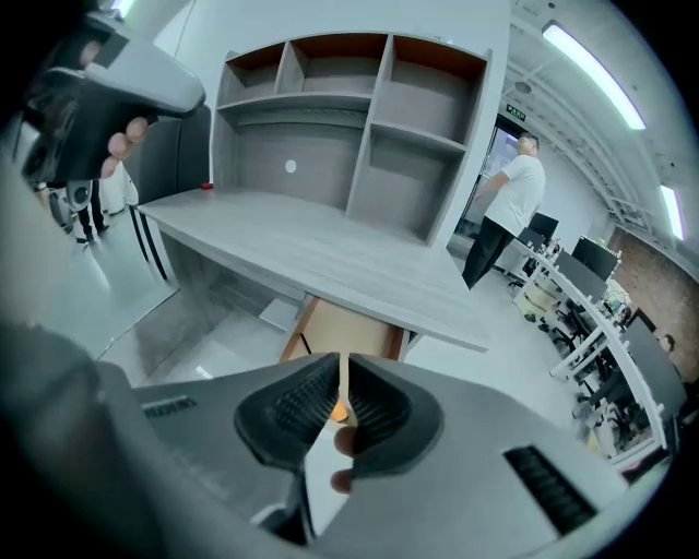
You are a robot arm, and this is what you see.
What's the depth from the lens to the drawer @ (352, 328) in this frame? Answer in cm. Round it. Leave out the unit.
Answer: 33
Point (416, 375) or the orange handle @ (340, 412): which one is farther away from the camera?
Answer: orange handle @ (340, 412)
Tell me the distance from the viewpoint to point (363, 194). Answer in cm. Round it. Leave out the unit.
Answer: 53
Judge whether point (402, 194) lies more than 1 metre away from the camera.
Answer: No.
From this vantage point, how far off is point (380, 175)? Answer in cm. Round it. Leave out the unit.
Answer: 49
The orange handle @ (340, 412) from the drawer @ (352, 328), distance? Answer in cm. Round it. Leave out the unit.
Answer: 16
